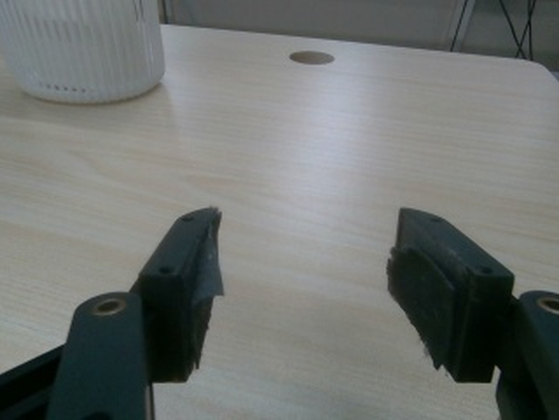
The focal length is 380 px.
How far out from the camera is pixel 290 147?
0.887ft

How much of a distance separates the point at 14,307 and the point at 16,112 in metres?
0.211

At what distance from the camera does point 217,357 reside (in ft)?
0.472

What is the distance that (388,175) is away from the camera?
24.7 cm

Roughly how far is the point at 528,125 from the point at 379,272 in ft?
0.745

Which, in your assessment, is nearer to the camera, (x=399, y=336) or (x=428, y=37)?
(x=399, y=336)

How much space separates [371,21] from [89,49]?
4.865 ft

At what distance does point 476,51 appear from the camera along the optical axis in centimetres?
148.5

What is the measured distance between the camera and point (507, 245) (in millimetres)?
199

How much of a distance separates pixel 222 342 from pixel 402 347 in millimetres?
71

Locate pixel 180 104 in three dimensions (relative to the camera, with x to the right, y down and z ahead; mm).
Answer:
(-84, -90, 322)

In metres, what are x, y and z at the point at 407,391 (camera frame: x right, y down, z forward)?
(0.046, 0.065, 0.137)

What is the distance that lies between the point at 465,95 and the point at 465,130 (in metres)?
0.080

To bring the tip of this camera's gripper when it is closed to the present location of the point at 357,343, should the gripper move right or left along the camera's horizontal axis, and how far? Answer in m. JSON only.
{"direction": "right", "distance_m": 0.024}

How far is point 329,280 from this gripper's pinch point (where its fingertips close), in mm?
71

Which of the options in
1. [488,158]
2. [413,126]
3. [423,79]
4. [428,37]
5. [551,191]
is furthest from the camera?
[428,37]

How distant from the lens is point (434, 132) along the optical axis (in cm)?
29.7

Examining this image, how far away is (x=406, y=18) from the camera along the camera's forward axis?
4.900ft

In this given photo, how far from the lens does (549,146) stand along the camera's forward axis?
286 millimetres

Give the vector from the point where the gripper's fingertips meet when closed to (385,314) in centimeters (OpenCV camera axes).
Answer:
(3.9, 3.8, 5.0)

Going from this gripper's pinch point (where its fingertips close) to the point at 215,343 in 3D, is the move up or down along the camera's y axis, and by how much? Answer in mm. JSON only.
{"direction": "down", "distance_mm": 46}

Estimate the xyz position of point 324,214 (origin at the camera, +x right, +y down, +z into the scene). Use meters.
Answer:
(0.025, 0.002, 0.214)

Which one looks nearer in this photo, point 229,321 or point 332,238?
point 229,321

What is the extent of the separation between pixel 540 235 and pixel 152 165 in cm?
23.1

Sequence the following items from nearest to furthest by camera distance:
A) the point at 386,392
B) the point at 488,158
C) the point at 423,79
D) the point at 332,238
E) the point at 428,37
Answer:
the point at 386,392 < the point at 332,238 < the point at 488,158 < the point at 423,79 < the point at 428,37

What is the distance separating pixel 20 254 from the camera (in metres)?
0.181

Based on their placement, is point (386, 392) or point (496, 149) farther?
point (496, 149)
